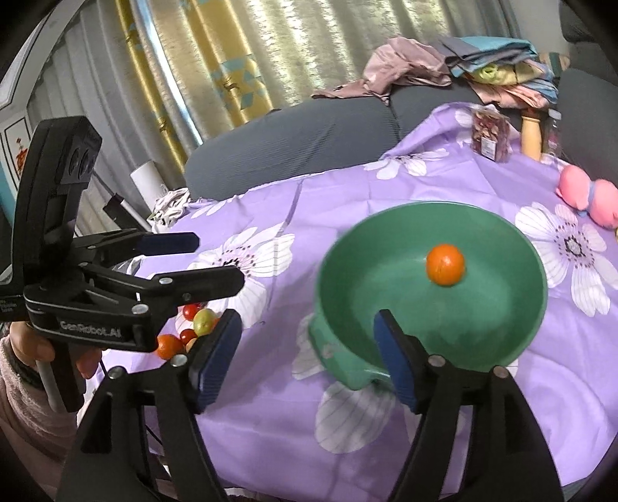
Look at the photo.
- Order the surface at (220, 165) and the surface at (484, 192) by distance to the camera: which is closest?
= surface at (484, 192)
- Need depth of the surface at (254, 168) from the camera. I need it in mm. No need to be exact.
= 715
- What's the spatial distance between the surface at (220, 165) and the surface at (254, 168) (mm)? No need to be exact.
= 139
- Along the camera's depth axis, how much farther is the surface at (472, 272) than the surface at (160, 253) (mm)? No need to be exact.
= 51
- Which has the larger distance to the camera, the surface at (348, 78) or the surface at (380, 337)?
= surface at (348, 78)
